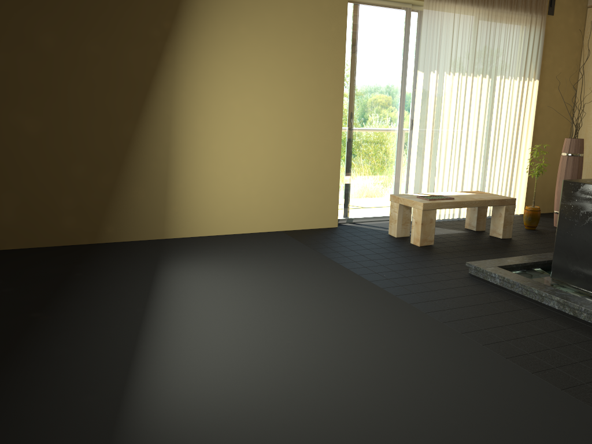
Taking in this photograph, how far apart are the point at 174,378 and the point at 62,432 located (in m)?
0.50

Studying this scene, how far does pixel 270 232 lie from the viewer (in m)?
5.03

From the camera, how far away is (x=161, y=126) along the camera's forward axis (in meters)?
4.44

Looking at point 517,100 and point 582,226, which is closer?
point 582,226

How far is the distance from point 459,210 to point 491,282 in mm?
2381

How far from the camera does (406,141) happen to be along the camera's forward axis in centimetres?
572

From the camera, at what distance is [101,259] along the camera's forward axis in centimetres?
394

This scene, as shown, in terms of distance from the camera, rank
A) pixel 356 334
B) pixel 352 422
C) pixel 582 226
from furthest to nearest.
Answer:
pixel 582 226
pixel 356 334
pixel 352 422

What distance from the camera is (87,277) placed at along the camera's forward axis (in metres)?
3.51

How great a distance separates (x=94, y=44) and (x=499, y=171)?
454cm

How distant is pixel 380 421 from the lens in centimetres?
195

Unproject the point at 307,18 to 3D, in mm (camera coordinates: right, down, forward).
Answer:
(105, -1824, 4784)

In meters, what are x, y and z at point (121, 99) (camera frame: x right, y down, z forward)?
(-1.45, -0.95, 4.26)

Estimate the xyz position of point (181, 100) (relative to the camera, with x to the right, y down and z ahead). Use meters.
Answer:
(-1.00, -0.99, 4.46)

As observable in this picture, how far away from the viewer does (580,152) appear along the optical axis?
17.9 feet

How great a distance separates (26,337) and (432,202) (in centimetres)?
334

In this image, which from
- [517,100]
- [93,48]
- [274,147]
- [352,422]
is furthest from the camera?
[517,100]

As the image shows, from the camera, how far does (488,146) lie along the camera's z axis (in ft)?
19.3

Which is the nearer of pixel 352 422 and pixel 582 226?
pixel 352 422

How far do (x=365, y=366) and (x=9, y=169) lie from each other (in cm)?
324

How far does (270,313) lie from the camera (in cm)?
297

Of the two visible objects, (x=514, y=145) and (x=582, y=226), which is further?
(x=514, y=145)

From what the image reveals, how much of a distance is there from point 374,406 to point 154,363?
1006 millimetres
